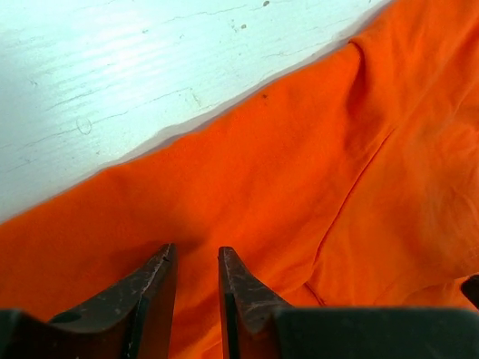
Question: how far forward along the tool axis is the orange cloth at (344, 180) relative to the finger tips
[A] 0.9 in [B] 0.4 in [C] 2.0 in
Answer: C

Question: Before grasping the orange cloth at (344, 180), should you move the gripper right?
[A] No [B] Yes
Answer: B

